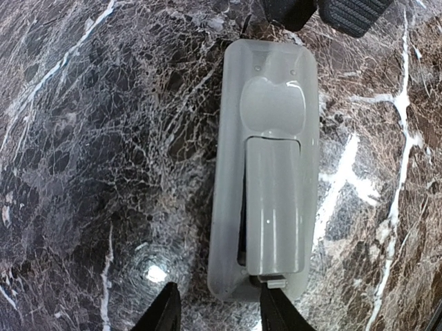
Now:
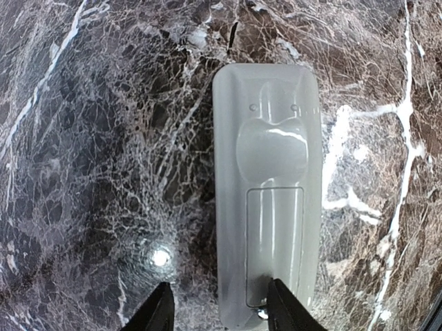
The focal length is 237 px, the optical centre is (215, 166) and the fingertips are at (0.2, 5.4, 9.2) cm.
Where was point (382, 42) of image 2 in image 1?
[381, 42]
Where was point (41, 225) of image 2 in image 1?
[45, 175]
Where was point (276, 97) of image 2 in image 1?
[278, 64]
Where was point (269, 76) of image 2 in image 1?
[274, 49]
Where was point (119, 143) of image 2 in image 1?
[135, 101]
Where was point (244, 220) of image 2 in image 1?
[243, 166]
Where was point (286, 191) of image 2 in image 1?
[285, 142]
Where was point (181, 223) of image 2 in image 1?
[181, 178]
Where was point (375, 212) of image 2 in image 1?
[373, 192]
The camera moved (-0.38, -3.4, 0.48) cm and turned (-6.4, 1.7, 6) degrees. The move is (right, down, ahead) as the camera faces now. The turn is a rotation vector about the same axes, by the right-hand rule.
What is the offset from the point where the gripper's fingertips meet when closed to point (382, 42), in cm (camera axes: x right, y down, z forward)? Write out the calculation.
Same point in image 1: (381, 42)
Lens distortion: too large to triangulate
Depth by eye ~ 11.1 cm
Right of the camera ~ 10.8 cm
Down from the camera ~ -8.0 cm
From the fingertips = (right, down, depth) - fingertips = (10.8, -8.0, 11.1) - (0.2, 5.4, 9.2) = (10.6, -13.4, 1.9) cm
Is that point where the fingertips would close? no
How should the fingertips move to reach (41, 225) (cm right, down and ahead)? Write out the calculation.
Same point in image 1: (45, 175)
Lens distortion: too large to triangulate
Depth by eye ~ 12.0 cm
Right of the camera ~ -11.1 cm
Down from the camera ~ 3.8 cm
From the fingertips = (right, down, depth) - fingertips = (-11.1, 3.8, 12.0) - (0.2, 5.4, 9.2) = (-11.3, -1.6, 2.8) cm
Is that point where the fingertips would close? no
